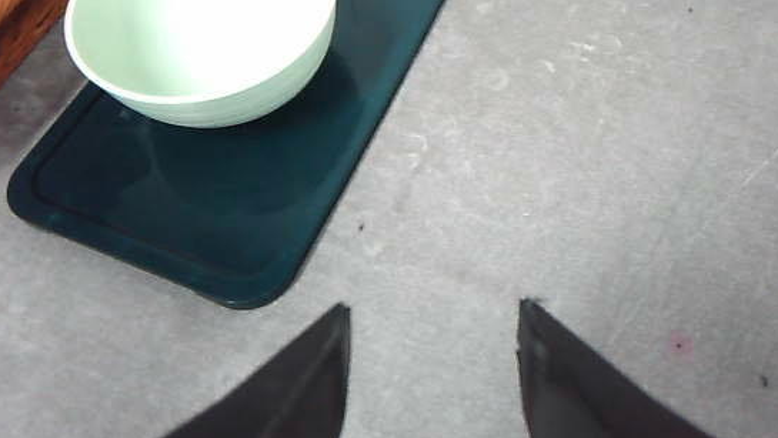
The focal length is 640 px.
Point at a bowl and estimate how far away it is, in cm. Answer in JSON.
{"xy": [199, 20], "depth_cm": 35.8}
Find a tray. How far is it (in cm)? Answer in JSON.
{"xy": [217, 211], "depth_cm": 32.9}
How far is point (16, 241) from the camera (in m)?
0.328
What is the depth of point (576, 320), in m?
0.300
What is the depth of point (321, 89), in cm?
36.7
